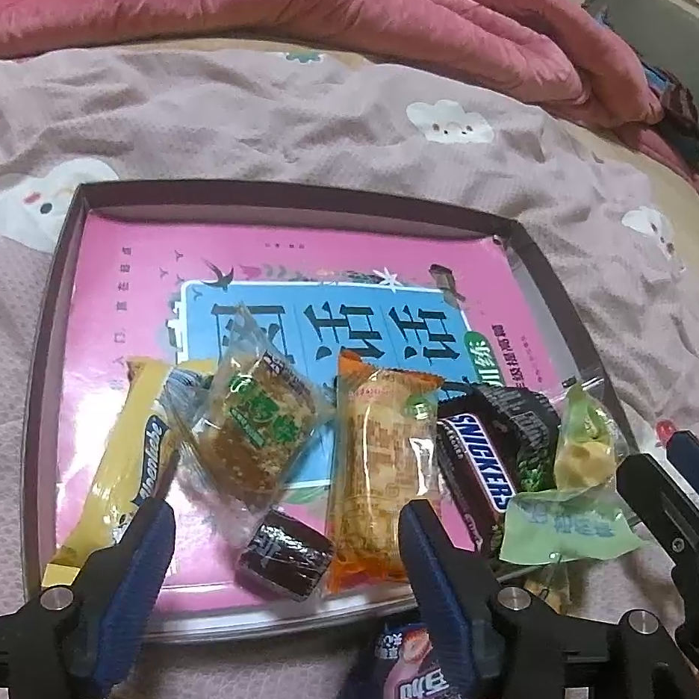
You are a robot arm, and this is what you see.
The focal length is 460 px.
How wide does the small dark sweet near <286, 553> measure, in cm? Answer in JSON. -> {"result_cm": 2.8}
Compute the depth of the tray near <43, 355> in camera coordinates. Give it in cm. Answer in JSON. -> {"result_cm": 17.3}
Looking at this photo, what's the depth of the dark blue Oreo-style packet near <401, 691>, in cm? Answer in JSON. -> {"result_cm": 13.8}
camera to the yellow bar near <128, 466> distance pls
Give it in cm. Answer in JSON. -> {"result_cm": 15.1}
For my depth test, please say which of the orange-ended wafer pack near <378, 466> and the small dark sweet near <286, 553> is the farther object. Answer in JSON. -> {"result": "orange-ended wafer pack"}
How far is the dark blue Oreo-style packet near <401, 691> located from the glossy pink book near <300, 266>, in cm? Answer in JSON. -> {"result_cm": 22.0}
